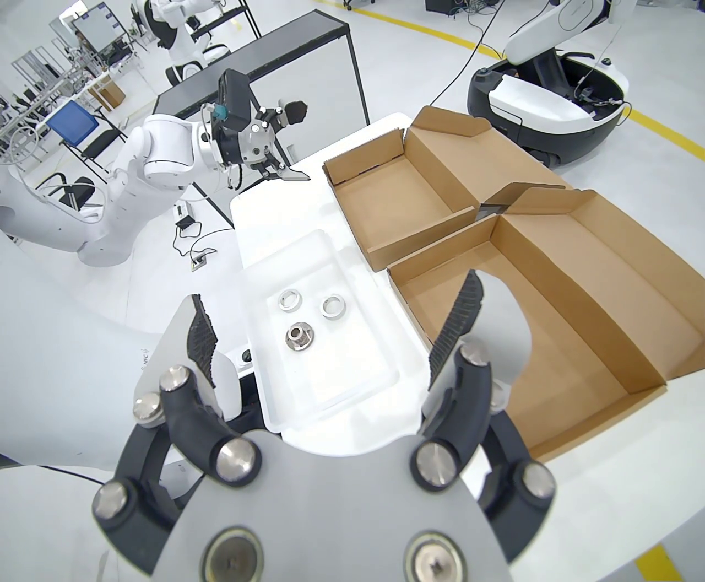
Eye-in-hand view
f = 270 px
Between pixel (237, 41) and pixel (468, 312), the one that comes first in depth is pixel (468, 312).
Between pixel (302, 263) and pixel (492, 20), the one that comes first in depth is pixel (302, 263).
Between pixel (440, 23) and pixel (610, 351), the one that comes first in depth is pixel (610, 351).
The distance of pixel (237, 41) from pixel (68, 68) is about 10.3 feet.
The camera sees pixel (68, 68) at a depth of 12.7 feet.
